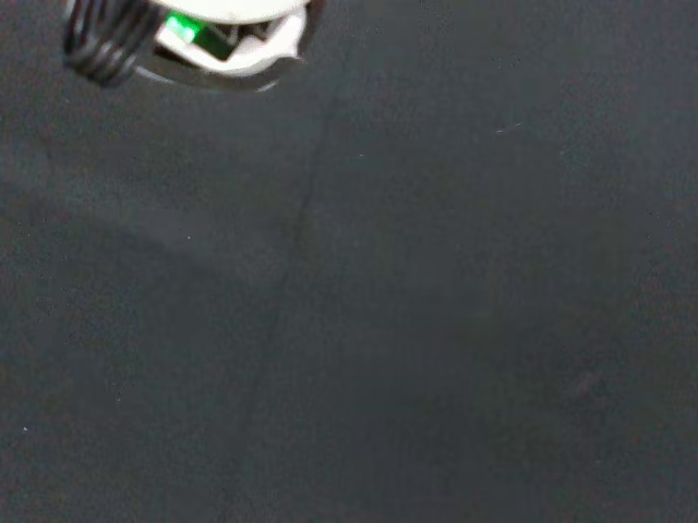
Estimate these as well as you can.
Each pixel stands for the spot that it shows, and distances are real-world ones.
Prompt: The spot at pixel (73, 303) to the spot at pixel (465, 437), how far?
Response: Approx. 21.7 cm

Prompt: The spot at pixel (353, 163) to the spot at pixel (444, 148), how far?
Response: Approx. 7.0 cm

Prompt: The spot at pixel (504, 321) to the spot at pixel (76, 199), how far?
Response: Approx. 25.2 cm

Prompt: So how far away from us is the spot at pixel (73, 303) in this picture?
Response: Approx. 29.8 cm

